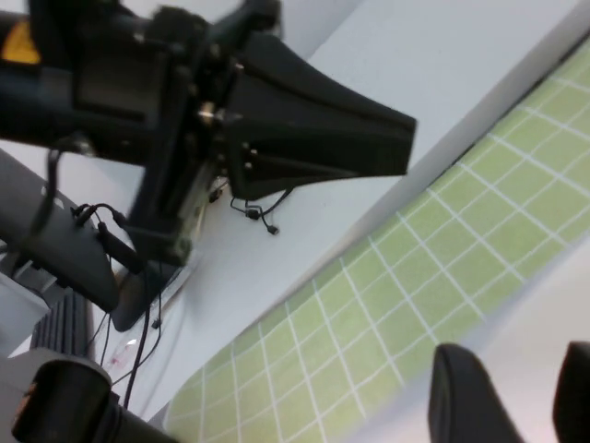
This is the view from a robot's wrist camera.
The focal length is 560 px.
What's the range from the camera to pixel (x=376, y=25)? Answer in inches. Around 41.1 inches.
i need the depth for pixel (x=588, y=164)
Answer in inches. It's 17.7 inches away.
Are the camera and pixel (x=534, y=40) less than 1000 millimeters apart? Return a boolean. True
